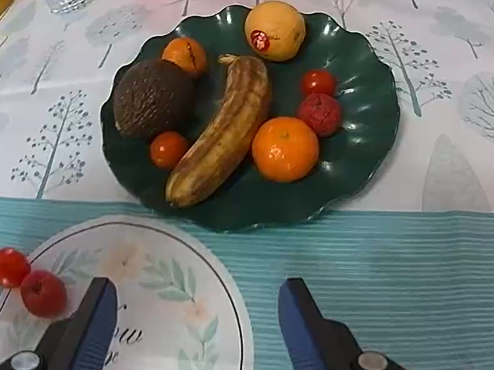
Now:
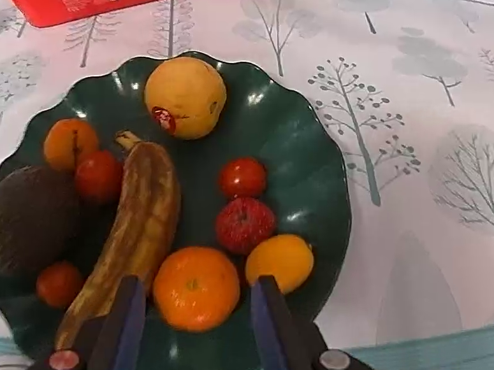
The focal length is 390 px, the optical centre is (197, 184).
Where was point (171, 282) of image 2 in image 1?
[268, 136]
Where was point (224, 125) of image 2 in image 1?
[303, 53]
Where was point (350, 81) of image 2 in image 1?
[397, 37]
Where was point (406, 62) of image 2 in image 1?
[441, 28]
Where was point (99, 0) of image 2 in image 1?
out of view
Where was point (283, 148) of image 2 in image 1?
[348, 68]
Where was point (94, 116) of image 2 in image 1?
[199, 43]
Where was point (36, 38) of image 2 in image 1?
out of view
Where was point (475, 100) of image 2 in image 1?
out of view
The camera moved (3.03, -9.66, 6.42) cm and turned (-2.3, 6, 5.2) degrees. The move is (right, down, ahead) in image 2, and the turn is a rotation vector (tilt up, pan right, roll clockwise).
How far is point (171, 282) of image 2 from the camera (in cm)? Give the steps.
In image 1: (268, 136)
Lens distortion: small
Corrected for the turn = (268, 136) rotated by (2.3, -6, -5.2) degrees = (222, 116)
Disparity in y = 116 − 282 = -166 px
Pixels from centre = 116 − 184 = -68 px
Depth = (focal length × move down − pixels from centre × move ahead) ÷ disparity = (390 × (-9.66) − (-68) × 6.42) ÷ (-166) = (-3767.4 − (-436.56)) ÷ (-166) = -3330.84 ÷ (-166) = 20.1 cm
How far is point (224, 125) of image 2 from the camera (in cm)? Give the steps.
In image 1: (303, 53)
Lens distortion: too large to triangulate
Depth ≈ 26.8 cm
